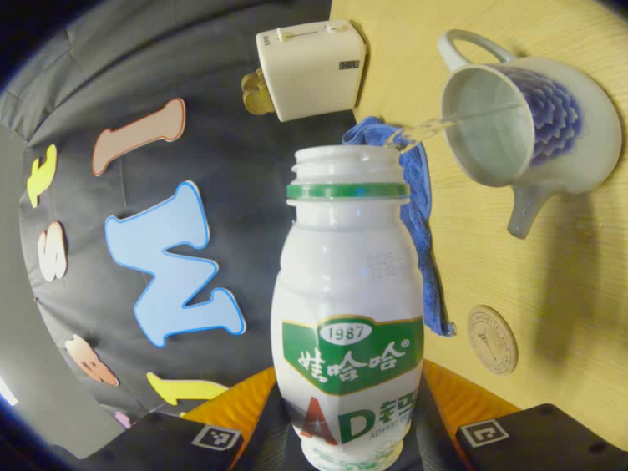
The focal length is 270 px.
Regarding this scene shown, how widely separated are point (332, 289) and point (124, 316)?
0.753 metres

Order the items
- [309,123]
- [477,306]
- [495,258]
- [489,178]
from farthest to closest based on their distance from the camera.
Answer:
[309,123], [477,306], [495,258], [489,178]

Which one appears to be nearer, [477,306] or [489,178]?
[489,178]

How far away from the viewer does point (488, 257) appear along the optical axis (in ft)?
0.721

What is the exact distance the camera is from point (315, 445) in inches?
3.37

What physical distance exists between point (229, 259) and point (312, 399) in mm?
516

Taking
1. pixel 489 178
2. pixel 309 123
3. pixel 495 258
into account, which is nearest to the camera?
pixel 489 178

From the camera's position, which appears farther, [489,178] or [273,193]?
[273,193]

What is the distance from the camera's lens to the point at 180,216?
549 mm

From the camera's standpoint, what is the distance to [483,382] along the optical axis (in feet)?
0.834

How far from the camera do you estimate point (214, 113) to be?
0.543m

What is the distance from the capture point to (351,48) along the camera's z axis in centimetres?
31.7

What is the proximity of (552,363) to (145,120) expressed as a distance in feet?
3.073

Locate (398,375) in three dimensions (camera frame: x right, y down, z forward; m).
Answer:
(0.028, 0.054, 0.076)

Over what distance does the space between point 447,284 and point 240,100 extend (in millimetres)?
607

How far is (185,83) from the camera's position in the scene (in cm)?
56.6

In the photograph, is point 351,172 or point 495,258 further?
point 495,258

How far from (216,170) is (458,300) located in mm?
538

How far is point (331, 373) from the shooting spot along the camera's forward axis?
71mm

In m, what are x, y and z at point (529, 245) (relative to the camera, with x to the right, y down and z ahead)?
(0.166, 0.006, 0.157)

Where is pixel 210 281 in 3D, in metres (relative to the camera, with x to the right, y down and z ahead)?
(-0.232, 0.114, 0.557)

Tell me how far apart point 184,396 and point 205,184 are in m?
0.635

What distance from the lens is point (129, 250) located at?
55.6 centimetres
